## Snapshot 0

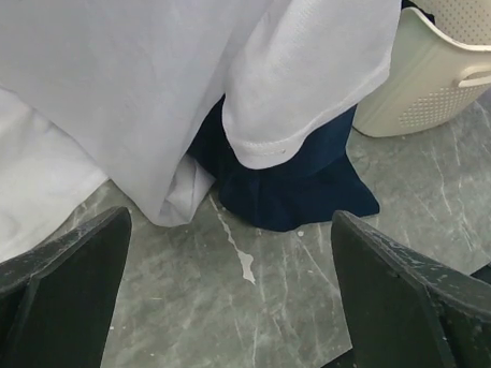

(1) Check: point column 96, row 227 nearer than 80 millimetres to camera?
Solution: no
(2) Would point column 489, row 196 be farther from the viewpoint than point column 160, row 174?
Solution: yes
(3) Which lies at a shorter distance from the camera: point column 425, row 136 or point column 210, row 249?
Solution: point column 210, row 249
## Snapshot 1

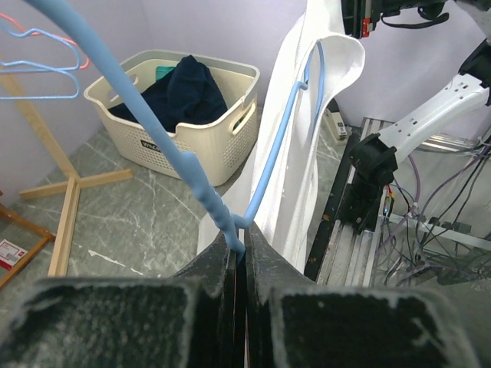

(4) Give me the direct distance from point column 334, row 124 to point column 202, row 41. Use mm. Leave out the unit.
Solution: 472
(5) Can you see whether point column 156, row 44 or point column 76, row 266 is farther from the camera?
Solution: point column 156, row 44
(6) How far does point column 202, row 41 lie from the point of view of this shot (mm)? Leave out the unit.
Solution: 911
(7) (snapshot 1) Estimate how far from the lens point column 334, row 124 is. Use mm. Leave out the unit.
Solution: 813
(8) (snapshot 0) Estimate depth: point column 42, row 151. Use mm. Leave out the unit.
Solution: 438
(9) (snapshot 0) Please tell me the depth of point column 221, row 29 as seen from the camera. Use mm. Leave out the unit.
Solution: 206
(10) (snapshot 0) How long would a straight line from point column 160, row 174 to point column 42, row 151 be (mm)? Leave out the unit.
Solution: 183
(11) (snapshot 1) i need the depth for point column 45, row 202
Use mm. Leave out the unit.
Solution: 730
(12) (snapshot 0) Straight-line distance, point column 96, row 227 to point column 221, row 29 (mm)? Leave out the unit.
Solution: 124
